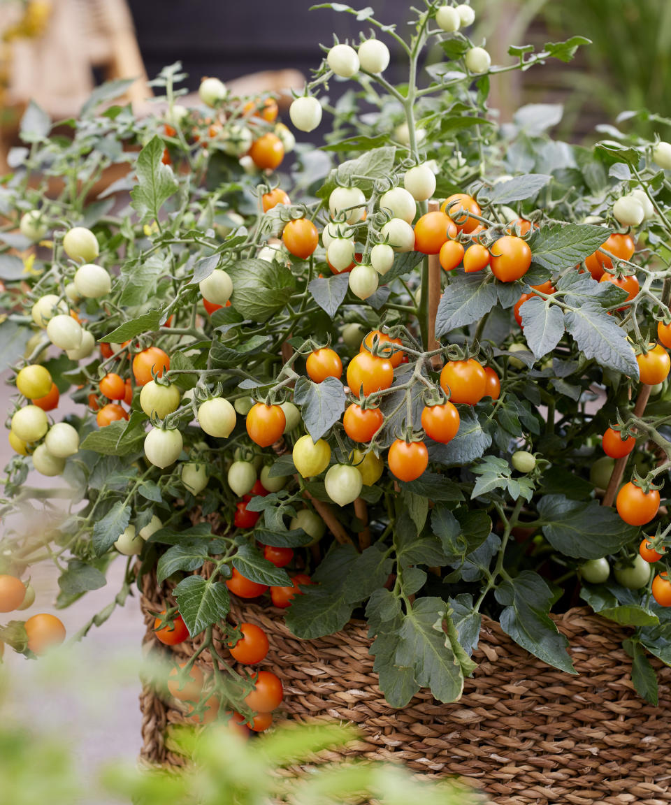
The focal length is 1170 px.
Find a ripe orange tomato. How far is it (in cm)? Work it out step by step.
Pixel: (614, 249)
Edge pixels: (589, 271), (630, 237)
Size in pixels = sqrt((630 - 589)**2 + (271 - 237)**2) = 53 px
Actual size ~ 3.6 cm
Depth = focal length * actual size / size in pixels = 1170 * 3.6 / 53 = 79.5 cm
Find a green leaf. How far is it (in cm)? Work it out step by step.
Pixel: (532, 619)
Edge pixels: (511, 578), (569, 673)
Size in pixels = sqrt((569 - 511)**2 + (673 - 578)**2) = 111 px
Actual size ~ 7.2 cm
Depth = focal length * actual size / size in pixels = 1170 * 7.2 / 111 = 75.9 cm
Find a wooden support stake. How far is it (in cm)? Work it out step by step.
Pixel: (625, 459)
Edge pixels: (607, 504), (646, 385)
Size in pixels = sqrt((646 - 607)**2 + (504 - 385)**2) = 125 px
Actual size ~ 8.7 cm
Depth = focal length * actual size / size in pixels = 1170 * 8.7 / 125 = 81.4 cm
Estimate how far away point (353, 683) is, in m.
0.789
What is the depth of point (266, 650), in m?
0.812
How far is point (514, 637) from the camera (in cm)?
75.5
